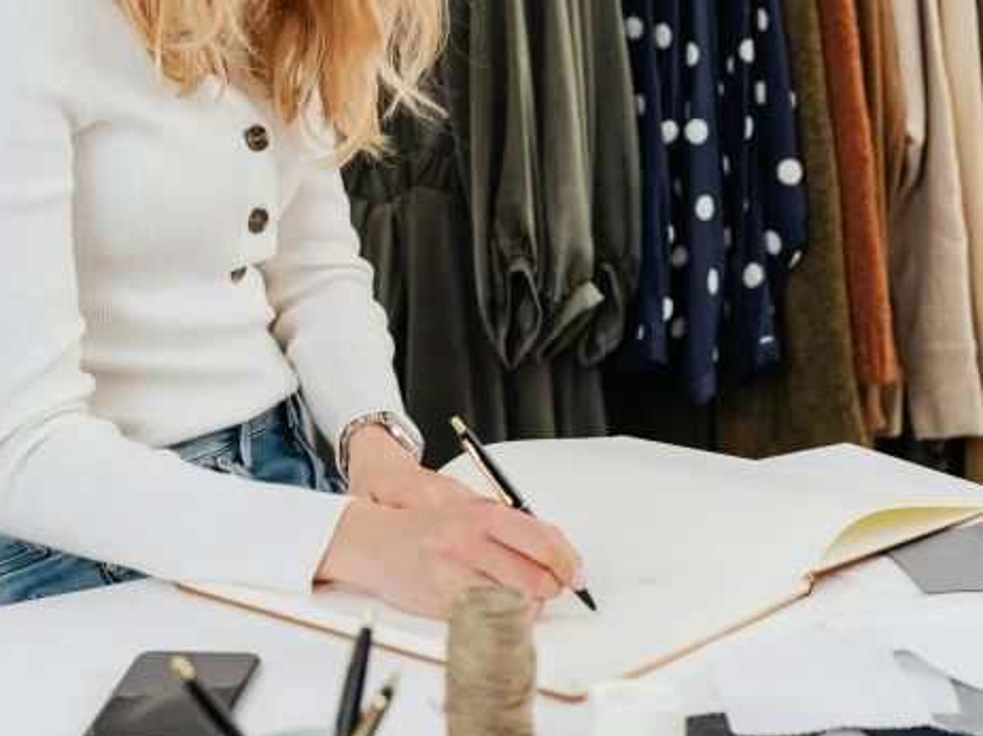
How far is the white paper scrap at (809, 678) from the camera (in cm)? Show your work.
Edge pixels: (717, 696), (912, 681)
Physical size ≈ 10.7 cm
Size in pixels = √((912 - 717)² + (696 - 681)²) = 196 px
Focal length ≈ 1720 px
Distance from the camera = focal length · physical size / size in pixels = 1720 · 10.7 / 196 = 93.9 cm
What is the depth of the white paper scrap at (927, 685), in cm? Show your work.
Edge pixels: (907, 652), (947, 716)
Physical size ≈ 4.1 cm
Size in pixels = √((947 - 907)² + (716 - 652)²) = 75 px
Distance from the camera = focal length · physical size / size in pixels = 1720 · 4.1 / 75 = 94.0 cm
